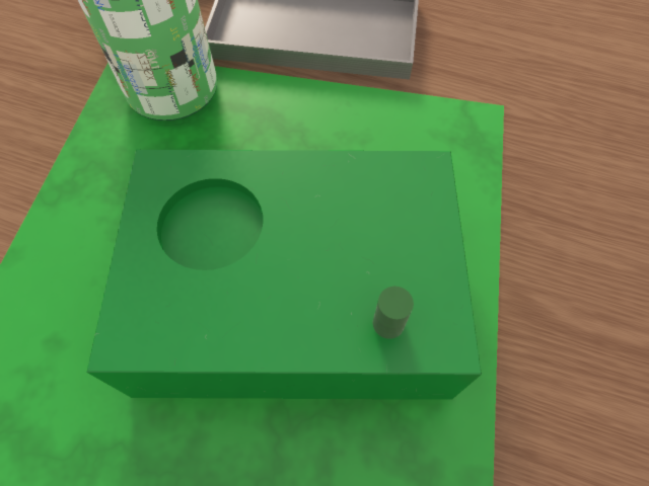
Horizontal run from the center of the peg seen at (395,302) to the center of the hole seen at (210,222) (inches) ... 4.0
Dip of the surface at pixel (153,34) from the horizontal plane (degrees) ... 90
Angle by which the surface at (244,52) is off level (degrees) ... 90
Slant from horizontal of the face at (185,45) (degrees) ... 90
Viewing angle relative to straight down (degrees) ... 28
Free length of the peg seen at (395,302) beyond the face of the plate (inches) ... 1.0
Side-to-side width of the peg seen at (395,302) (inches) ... 0.6
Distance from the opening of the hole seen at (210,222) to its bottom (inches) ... 0.3
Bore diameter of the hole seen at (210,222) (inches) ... 2.1
